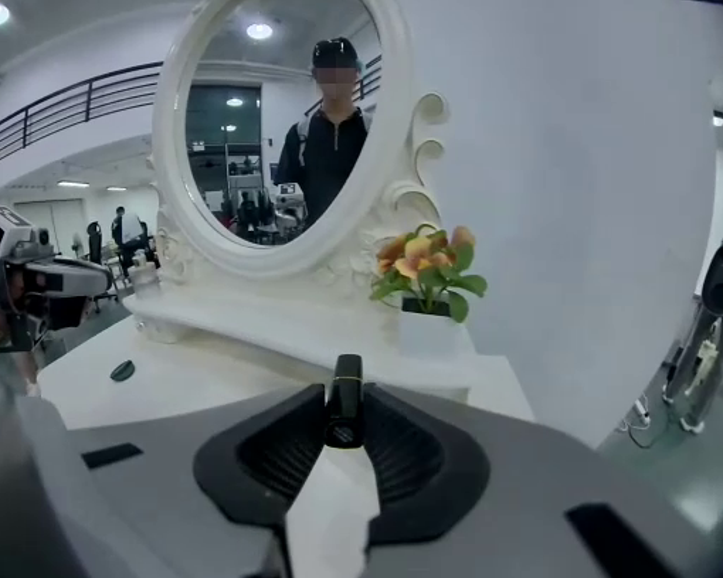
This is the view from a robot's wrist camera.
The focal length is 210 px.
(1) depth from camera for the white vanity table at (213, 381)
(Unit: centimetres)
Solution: approximately 30.0 centimetres
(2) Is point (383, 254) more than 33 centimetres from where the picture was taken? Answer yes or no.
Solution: no
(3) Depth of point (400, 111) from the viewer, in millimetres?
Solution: approximately 225 millimetres
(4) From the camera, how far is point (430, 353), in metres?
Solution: approximately 0.243 metres
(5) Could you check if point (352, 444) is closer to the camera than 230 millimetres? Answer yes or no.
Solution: yes
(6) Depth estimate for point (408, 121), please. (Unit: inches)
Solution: approximately 9.0 inches
